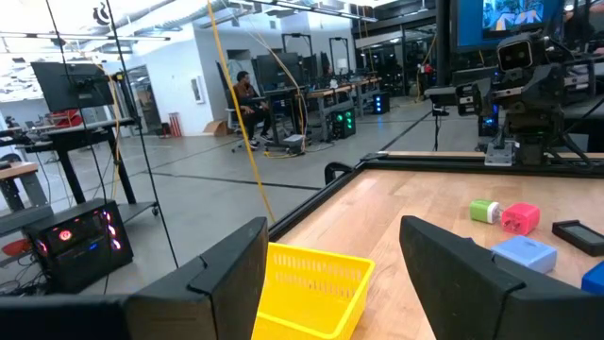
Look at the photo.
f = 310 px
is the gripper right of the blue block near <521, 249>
no
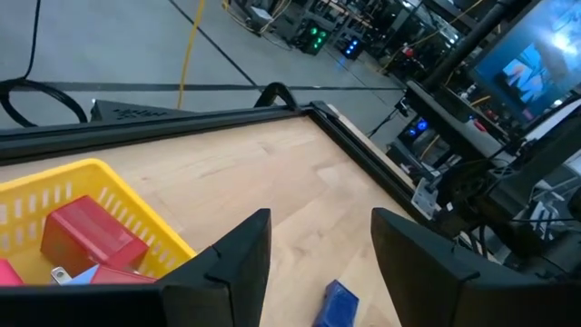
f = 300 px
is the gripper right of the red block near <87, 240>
yes
